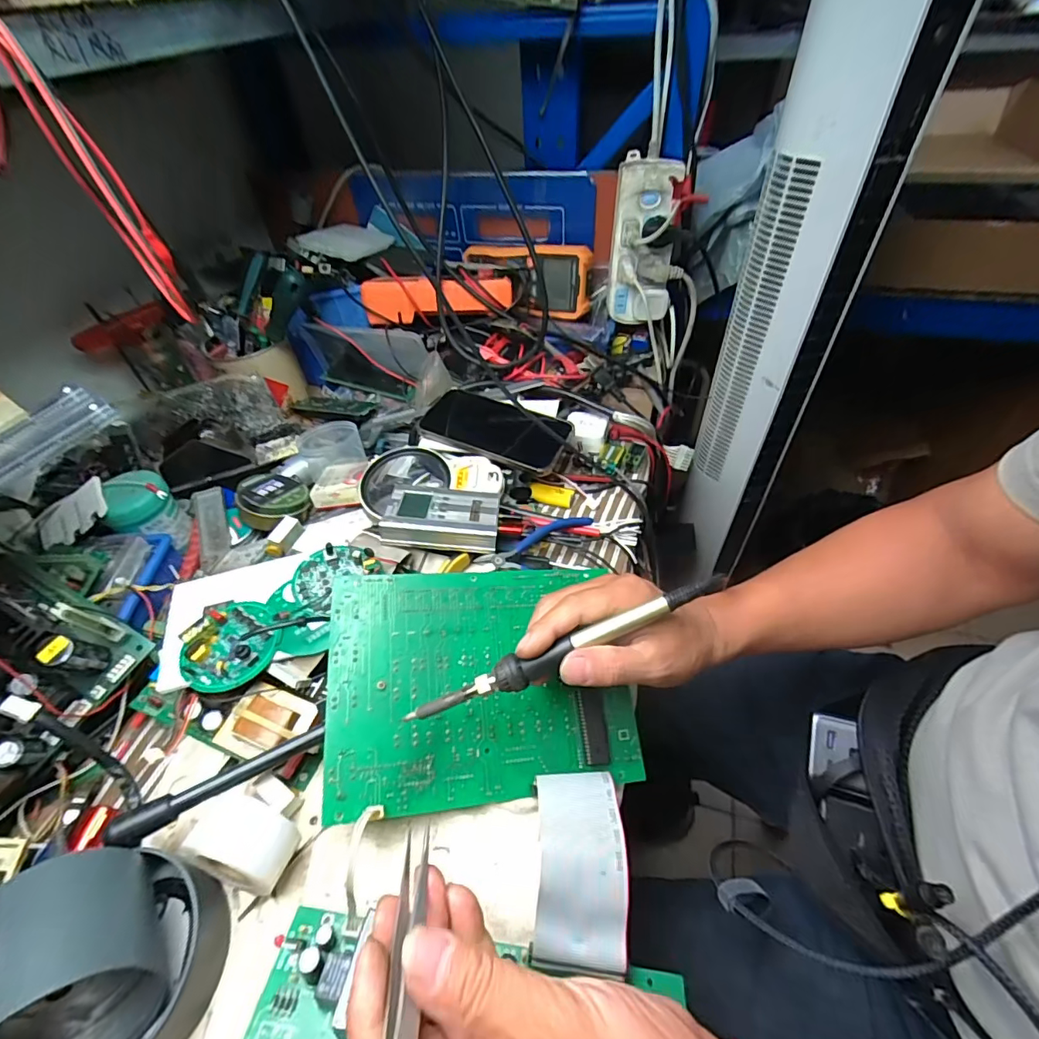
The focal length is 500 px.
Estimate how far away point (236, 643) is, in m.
0.364
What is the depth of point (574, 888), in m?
0.279
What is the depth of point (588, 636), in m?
0.306
